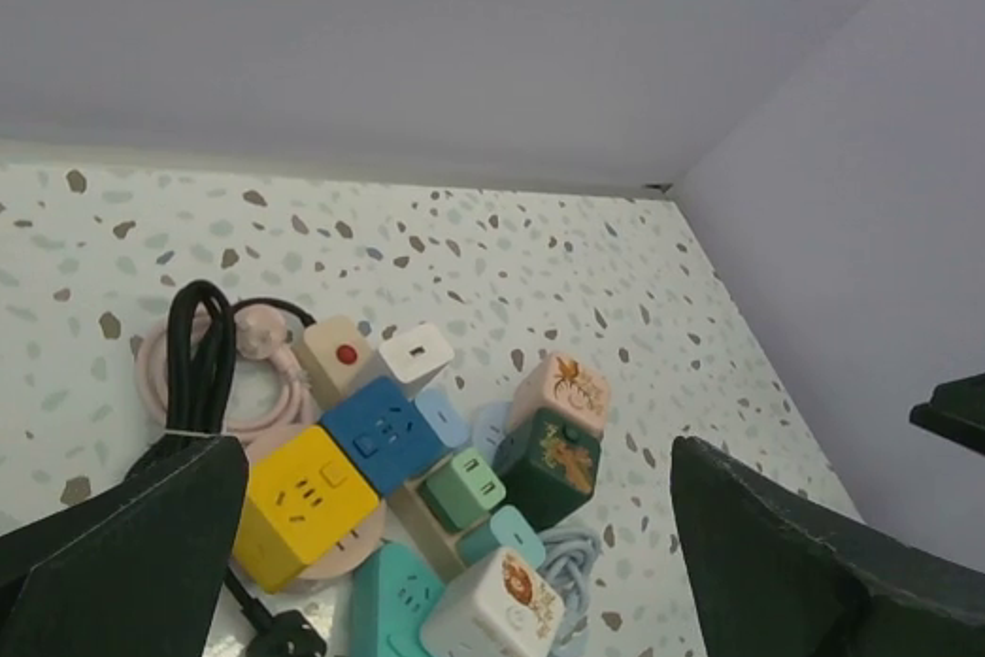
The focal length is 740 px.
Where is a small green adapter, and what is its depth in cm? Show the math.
Pixel: (467, 482)
Opposite edges: (442, 465), (482, 519)
Apparent size = sqrt((482 - 442)^2 + (519 - 465)^2) = 67 px
Physical size: about 4.3 cm
Distance from the camera = focal length * physical size / apparent size = 740 * 4.3 / 67 = 47.5 cm
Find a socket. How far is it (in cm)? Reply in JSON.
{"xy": [334, 361], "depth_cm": 51.6}
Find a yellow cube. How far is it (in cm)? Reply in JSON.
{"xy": [304, 510], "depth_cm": 38.3}
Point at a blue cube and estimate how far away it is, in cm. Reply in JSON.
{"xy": [380, 429], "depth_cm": 43.4}
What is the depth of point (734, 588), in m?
0.109
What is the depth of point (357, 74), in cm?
59.7
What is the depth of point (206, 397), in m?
0.444
